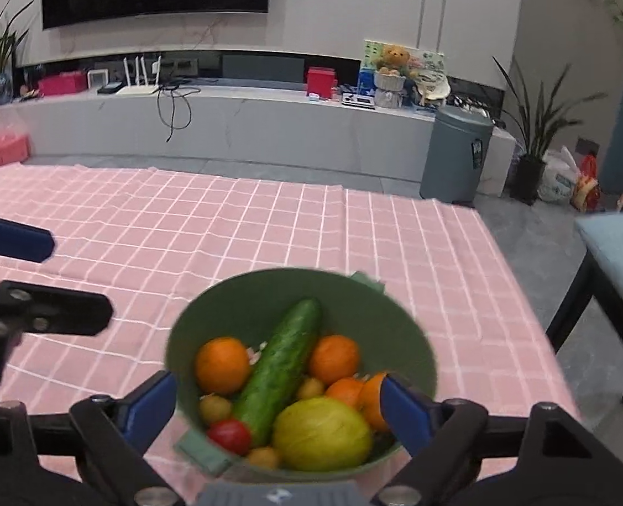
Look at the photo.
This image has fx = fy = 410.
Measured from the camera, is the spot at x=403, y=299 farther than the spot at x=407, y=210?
Nope

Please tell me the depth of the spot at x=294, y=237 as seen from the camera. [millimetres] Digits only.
545

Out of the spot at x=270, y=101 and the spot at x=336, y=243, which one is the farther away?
spot at x=270, y=101

